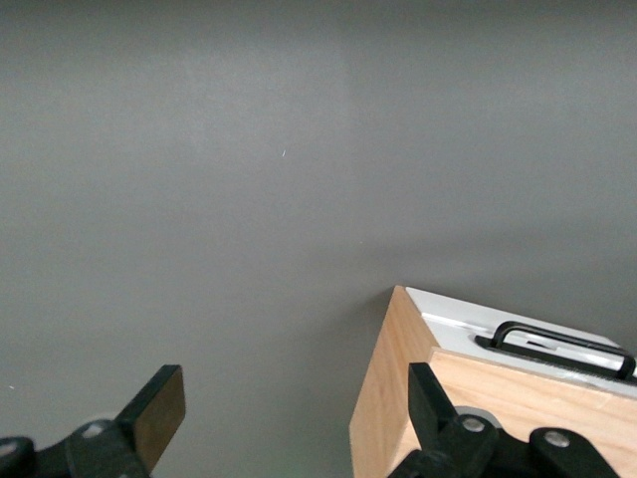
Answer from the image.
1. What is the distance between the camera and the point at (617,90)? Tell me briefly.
Roughly 52.5 cm from the viewpoint.
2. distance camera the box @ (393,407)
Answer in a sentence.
It's about 44.7 cm away.
